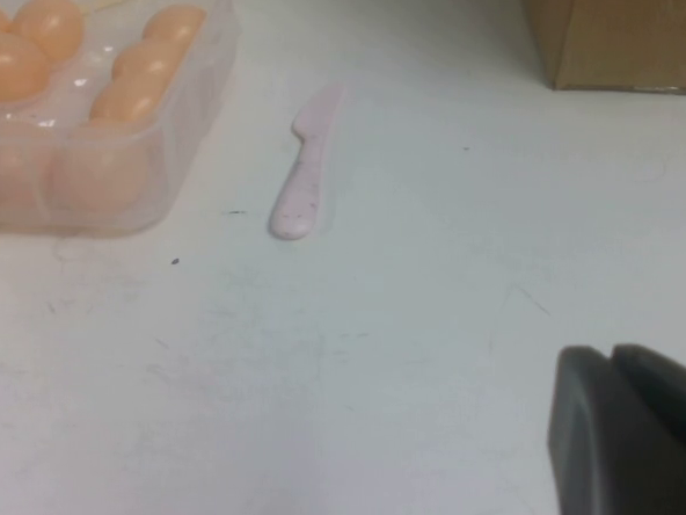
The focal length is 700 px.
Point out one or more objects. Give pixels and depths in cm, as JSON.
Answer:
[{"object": "egg box", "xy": [150, 187], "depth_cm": 34.1}]

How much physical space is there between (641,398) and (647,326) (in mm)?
224

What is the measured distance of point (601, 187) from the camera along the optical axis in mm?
376

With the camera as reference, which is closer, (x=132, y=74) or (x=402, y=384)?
(x=402, y=384)

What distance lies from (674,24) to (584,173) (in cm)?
11.8

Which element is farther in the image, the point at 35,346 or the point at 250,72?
the point at 250,72

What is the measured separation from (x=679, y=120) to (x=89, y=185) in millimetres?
338

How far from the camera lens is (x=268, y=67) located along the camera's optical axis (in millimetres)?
491

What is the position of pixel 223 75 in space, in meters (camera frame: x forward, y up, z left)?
(0.445, 0.115, 0.076)

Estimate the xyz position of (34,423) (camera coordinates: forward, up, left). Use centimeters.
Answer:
(26.6, -6.3, 11.7)

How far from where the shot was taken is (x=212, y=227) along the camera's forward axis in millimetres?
355

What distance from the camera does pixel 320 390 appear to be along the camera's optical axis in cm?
27.5

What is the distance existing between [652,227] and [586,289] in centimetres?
6.1

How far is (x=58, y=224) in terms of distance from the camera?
13.85 inches

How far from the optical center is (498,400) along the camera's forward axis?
10.63 inches

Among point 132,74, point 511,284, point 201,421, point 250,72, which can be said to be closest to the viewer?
point 201,421

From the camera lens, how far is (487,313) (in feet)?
1.003

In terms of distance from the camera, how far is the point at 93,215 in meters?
0.346
